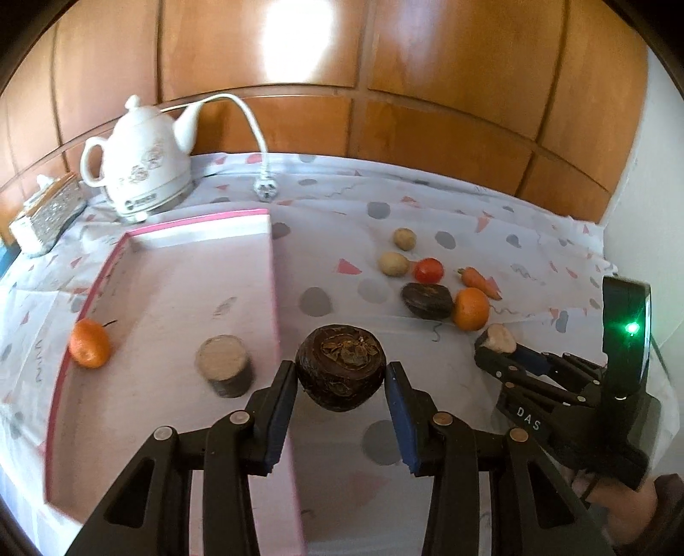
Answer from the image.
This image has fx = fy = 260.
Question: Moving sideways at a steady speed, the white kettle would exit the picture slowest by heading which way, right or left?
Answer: Right.

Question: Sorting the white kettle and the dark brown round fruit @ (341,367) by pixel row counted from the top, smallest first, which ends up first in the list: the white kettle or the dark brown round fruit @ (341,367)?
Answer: The white kettle.

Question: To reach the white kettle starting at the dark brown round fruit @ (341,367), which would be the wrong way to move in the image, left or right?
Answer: Right.

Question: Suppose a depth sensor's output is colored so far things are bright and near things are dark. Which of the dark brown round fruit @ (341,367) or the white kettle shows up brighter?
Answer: The white kettle.

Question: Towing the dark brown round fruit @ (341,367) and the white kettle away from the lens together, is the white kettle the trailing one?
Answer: No.

